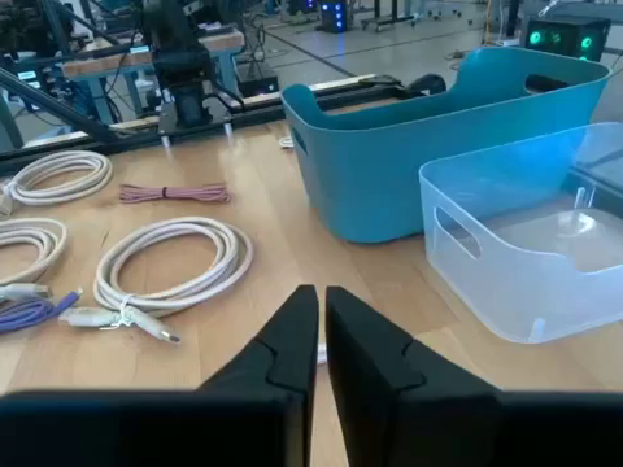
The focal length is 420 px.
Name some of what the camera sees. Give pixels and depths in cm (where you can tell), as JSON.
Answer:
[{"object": "coils", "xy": [175, 265], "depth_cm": 40.1}, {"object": "clear bin", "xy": [573, 247]}, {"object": "teal bin", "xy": [440, 130], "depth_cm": 34.1}]

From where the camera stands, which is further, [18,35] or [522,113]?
[18,35]

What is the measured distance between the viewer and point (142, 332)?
0.33 m

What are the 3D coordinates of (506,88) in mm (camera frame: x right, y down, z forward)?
(220, -164, 490)

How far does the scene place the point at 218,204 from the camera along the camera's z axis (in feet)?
1.64

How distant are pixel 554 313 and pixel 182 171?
486 millimetres

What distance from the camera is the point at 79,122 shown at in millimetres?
670

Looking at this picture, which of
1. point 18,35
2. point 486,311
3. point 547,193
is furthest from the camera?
point 18,35

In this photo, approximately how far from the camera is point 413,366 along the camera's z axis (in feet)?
0.22

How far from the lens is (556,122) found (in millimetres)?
362

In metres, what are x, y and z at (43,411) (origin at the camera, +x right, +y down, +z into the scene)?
(-0.022, 0.014, 0.033)

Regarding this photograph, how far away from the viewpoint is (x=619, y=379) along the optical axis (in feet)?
0.85

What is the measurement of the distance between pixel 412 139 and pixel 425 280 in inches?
4.48

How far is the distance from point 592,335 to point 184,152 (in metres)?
0.57

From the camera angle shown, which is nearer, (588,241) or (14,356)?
(14,356)

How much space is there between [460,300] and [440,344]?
4.9 cm

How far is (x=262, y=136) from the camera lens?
0.67 metres

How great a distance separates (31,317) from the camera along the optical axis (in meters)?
0.34
